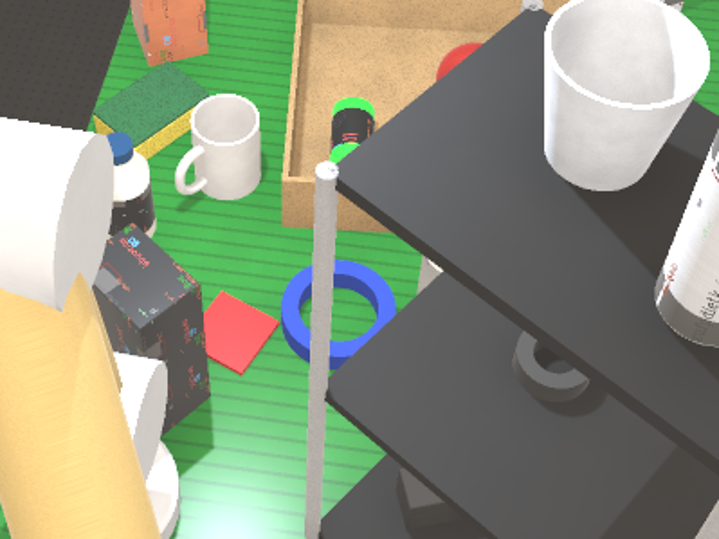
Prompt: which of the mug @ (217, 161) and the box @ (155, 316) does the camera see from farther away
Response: mug

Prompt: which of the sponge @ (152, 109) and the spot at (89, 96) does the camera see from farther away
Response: spot at (89, 96)

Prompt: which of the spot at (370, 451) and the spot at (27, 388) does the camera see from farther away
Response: spot at (370, 451)

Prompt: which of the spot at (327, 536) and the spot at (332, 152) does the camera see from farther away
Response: spot at (332, 152)

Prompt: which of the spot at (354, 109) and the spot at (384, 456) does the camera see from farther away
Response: spot at (354, 109)

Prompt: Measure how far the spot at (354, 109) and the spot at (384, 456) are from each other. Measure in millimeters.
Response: 381

